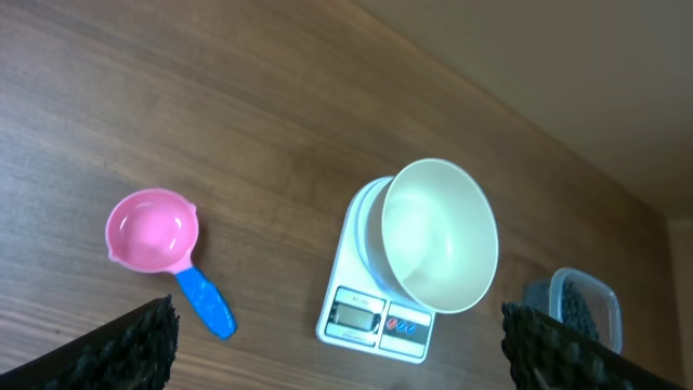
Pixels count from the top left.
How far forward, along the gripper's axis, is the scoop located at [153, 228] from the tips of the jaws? 21.6 centimeters
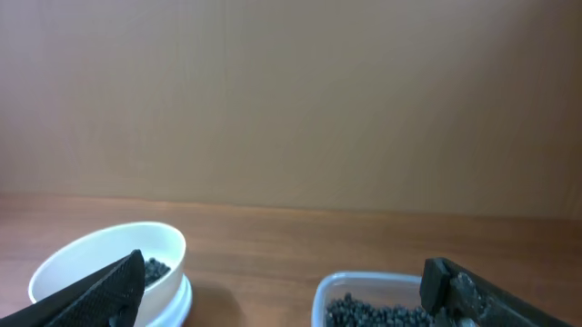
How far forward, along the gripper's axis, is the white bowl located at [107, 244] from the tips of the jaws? 25.9 centimeters
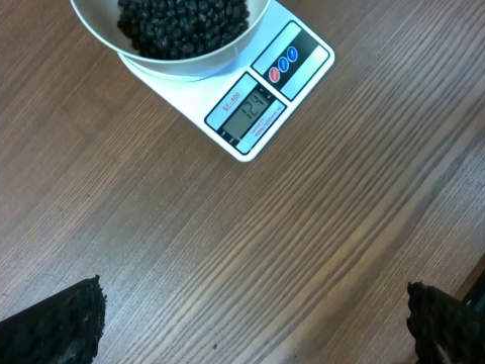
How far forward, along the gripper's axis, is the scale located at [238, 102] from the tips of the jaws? 25.7 centimeters
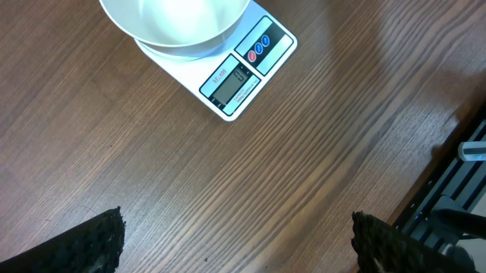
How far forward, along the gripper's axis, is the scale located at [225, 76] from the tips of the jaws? 25.7 centimeters
